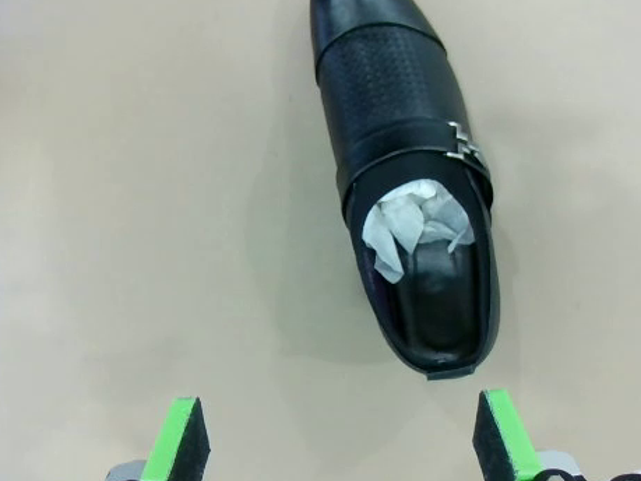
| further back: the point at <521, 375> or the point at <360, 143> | The point at <521, 375> |
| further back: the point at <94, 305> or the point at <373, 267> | The point at <94, 305> |
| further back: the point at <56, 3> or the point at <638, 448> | The point at <56, 3> |
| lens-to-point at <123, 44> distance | 37cm |
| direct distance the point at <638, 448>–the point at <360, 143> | 32cm |
